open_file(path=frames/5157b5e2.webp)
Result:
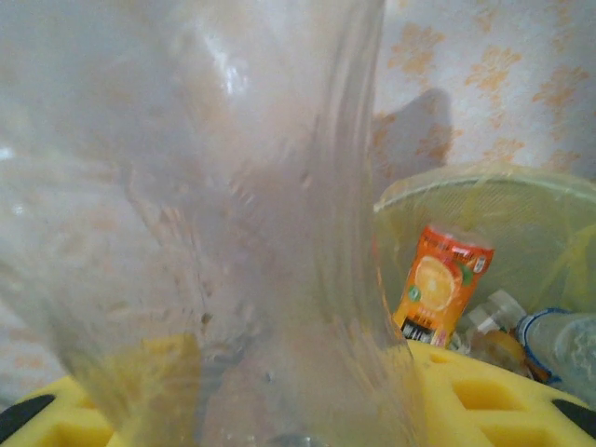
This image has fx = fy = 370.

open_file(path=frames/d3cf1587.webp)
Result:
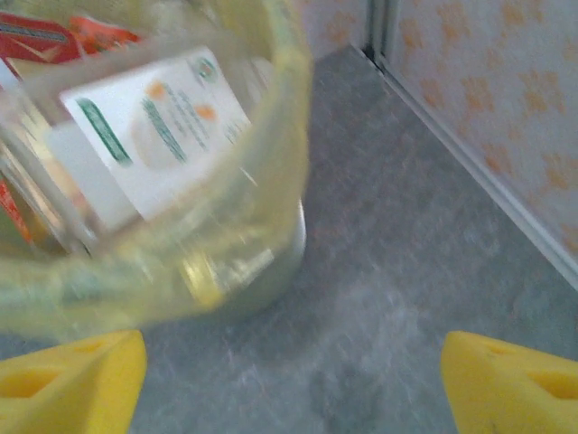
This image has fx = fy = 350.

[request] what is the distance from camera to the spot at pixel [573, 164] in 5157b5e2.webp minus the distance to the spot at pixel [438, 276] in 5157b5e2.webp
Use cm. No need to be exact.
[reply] ~18 cm
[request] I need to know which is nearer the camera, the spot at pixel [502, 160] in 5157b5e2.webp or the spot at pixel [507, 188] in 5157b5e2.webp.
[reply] the spot at pixel [507, 188] in 5157b5e2.webp
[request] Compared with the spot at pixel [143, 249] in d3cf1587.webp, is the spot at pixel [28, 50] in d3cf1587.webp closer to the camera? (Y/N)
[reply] N
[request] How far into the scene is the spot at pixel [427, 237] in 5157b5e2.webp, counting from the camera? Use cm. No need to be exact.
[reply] ~33 cm
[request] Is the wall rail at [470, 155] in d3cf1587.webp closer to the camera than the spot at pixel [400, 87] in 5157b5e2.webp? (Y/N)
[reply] N
